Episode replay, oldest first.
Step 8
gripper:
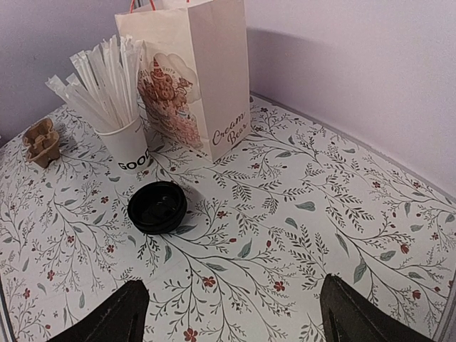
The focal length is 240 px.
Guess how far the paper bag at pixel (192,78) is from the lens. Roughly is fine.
326 millimeters
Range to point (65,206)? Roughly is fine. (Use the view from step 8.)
394 millimeters
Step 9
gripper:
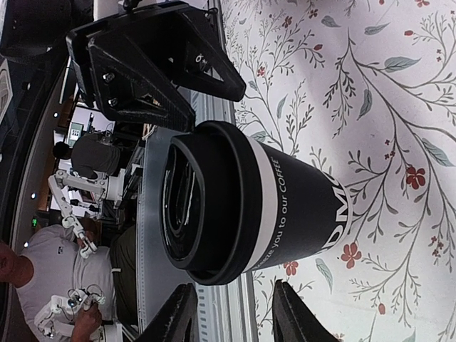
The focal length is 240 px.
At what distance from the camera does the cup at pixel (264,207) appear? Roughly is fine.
101 millimeters
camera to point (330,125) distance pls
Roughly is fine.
198 millimeters
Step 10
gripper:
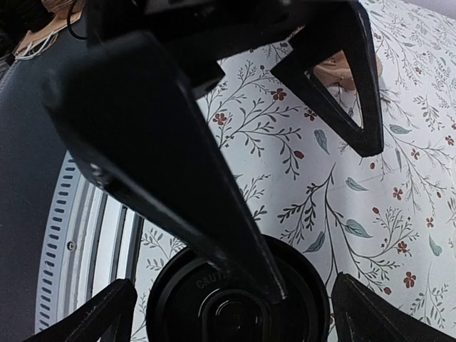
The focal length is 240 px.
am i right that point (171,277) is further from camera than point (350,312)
yes
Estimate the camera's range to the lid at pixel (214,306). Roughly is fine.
98 millimeters
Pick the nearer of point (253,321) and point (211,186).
point (211,186)
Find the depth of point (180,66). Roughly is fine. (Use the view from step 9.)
183 millimeters
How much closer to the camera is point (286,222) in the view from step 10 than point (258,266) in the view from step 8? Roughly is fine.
81 millimeters
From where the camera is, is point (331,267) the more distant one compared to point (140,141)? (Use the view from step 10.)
yes
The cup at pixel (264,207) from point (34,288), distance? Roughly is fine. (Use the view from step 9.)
1123 millimeters
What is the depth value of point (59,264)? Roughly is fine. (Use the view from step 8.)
310 millimeters
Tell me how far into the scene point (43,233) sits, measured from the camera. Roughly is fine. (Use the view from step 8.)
351 millimeters
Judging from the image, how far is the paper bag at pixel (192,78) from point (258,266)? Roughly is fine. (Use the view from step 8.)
273 millimeters
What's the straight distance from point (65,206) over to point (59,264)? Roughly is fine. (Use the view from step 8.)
125 millimeters
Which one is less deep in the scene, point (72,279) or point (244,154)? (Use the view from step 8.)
point (72,279)
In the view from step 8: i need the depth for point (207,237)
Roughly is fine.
338 millimeters
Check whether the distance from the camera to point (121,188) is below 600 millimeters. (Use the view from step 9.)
no
